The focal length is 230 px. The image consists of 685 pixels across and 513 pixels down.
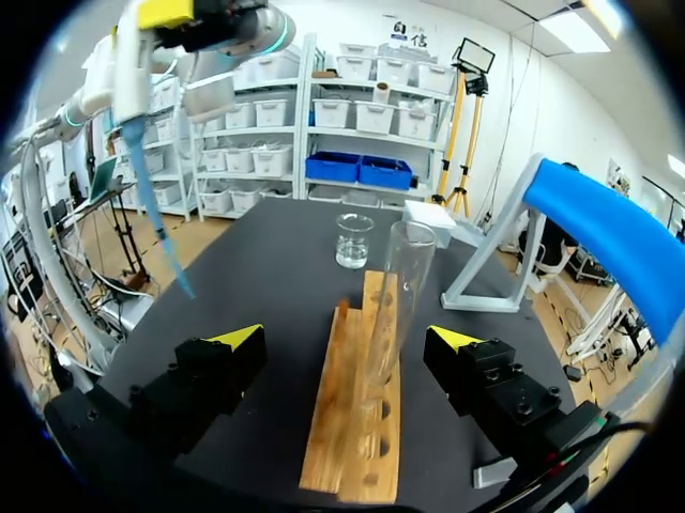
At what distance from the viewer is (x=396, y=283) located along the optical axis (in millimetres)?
106

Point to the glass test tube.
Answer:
[387, 310]

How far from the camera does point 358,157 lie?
6.792 ft

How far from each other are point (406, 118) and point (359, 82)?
0.446 meters

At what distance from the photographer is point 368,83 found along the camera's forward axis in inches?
52.61

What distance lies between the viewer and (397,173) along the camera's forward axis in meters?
1.624

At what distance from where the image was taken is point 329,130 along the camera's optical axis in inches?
62.16

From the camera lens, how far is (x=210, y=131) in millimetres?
1635

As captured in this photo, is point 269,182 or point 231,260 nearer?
point 231,260

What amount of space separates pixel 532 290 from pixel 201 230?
3.299 m

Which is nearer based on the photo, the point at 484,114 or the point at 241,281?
the point at 241,281

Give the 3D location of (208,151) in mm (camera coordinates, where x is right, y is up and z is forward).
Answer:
(-1358, 965, 1755)

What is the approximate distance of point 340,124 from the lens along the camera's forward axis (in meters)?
1.586

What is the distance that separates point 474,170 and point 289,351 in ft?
8.086

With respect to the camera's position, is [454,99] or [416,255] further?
[454,99]

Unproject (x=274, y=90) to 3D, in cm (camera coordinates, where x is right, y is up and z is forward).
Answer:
(-73.4, 162.0, 178.8)

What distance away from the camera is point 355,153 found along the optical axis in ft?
7.097

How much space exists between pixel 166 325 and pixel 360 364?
29.2 cm
